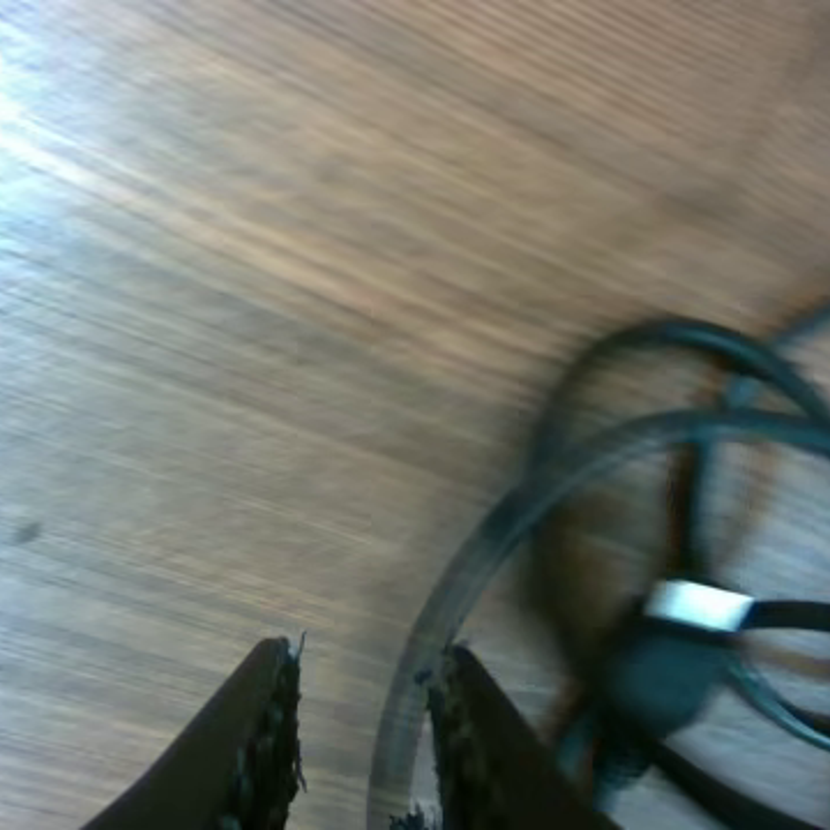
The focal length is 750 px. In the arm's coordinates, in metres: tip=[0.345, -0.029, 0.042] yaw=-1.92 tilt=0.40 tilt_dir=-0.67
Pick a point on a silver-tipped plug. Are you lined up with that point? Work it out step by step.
Silver-tipped plug: at (695, 609)
Going straight down, the gripper lands at: (330, 564)
Gap right in the image ~ 0.079 m
Gap up in the image ~ -0.012 m
Image right, in the arm's axes = (cos(yaw), sin(yaw)) = (cos(-1.92), sin(-1.92)) = (-0.342, -0.940)
Image up, in the arm's axes = (-sin(yaw), cos(yaw)) = (0.940, -0.342)
Move = gap right * image right + gap up * image up = 0.079 * (-0.342, -0.940) + (-0.012) * (0.940, -0.342) = (-0.038, -0.070) m
New position = tip + move = (0.345, -0.029) + (-0.038, -0.070) = (0.307, -0.099) m
Length of the move = sqrt((-0.038)**2 + (-0.070)**2) = 0.080 m
Lined up (within 0.02 m)? 0.080 >= 0.02, so no
